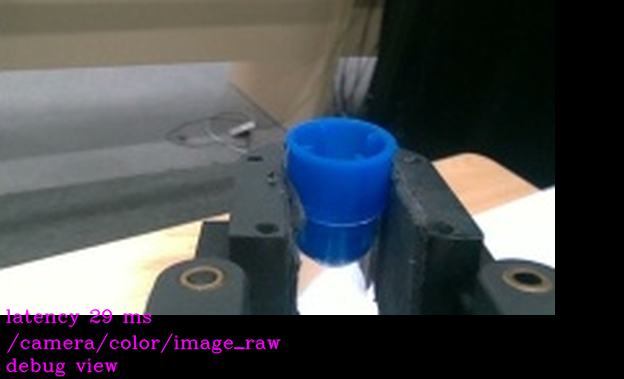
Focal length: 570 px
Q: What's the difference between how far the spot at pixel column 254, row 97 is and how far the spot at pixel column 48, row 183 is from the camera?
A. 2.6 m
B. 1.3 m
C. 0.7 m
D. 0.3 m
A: C.
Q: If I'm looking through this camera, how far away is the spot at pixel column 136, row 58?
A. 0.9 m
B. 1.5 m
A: B.
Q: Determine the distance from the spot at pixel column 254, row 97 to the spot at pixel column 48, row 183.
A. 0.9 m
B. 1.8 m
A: A.
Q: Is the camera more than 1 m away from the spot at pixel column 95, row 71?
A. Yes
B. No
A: A.
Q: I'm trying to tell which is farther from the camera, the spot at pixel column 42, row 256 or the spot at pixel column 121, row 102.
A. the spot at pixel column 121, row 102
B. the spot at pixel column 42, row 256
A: A.
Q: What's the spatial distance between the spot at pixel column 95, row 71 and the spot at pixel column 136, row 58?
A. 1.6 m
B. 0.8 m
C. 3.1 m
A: B.
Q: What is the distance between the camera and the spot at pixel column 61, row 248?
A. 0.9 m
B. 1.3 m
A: B.
